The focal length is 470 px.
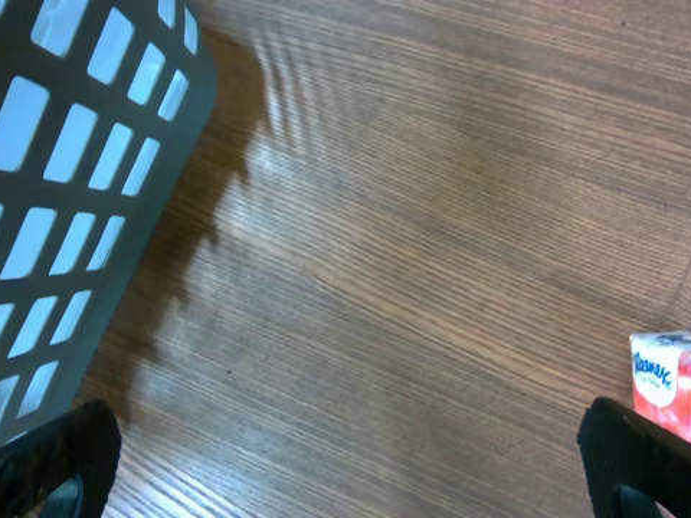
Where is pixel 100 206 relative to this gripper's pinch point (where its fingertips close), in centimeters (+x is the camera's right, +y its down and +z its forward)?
(-9.7, -5.5, 9.0)

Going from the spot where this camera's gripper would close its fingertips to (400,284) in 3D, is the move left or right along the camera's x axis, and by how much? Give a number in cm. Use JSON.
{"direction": "right", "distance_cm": 2.7}

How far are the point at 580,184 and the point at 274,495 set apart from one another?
0.218m

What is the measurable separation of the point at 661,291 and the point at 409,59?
0.538 ft

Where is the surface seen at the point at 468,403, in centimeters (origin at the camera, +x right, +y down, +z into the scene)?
(6.0, 7.0, 22.5)

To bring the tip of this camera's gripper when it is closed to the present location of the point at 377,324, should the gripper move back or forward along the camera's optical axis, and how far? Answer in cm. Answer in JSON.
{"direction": "forward", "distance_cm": 13.9}

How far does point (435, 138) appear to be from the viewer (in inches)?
9.15

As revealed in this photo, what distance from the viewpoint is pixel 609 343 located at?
0.215 meters

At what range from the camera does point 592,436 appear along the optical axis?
9.1 cm

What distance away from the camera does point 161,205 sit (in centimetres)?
25.0

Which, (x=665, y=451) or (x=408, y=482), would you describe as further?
(x=408, y=482)

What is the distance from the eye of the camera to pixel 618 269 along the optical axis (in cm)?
21.5

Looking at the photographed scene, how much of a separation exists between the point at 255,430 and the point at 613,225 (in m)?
0.204

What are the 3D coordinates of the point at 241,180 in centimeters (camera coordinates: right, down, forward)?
(-5.5, -4.2, 25.0)

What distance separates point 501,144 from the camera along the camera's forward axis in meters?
0.227

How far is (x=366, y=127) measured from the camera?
0.783 feet

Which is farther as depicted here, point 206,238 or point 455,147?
point 206,238

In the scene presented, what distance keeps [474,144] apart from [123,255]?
0.591 feet

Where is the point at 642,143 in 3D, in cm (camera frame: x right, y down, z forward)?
(13.9, -5.4, 21.5)

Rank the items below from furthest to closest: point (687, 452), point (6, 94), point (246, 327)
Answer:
point (246, 327) > point (6, 94) > point (687, 452)

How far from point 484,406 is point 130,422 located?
0.189 metres

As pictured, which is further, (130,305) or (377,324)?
(130,305)

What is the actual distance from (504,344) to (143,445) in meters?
0.199

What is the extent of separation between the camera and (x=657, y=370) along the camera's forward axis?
184 millimetres

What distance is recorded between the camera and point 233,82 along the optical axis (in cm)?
25.2

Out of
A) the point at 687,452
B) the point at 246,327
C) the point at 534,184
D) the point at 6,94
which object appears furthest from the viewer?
the point at 246,327

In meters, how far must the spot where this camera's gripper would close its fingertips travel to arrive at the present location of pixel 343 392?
0.145
